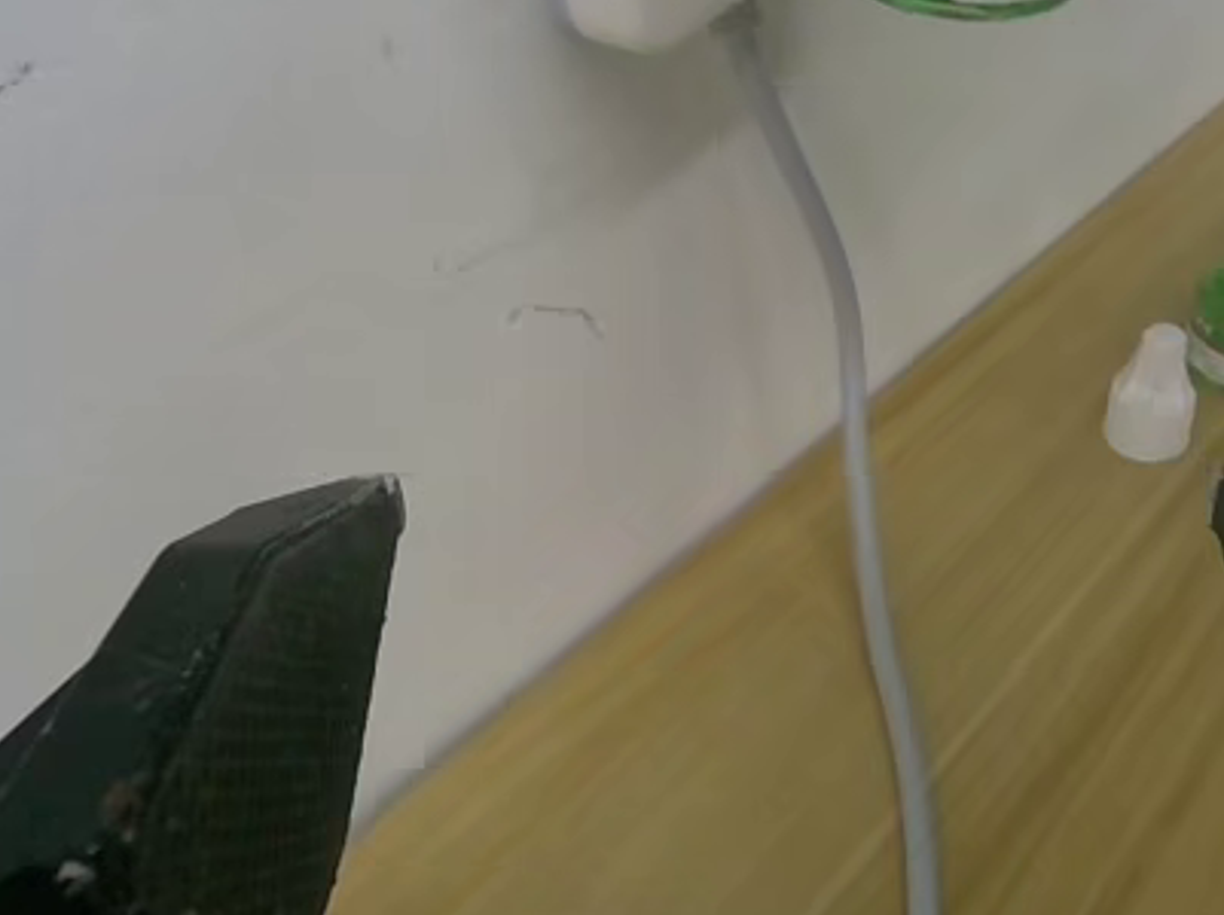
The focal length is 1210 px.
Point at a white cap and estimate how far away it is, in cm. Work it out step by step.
Pixel: (1155, 398)
Edges: (1142, 462), (1167, 324)
Span in the image = √((1167 - 1142)² + (462 - 324)²) = 140 px
True span ≈ 4.6 cm
Distance = focal length × true span / span in the image = 1210 × 4.6 / 140 = 39.8 cm
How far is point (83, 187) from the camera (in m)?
0.190
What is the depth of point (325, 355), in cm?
23.6
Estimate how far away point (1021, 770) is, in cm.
30.7
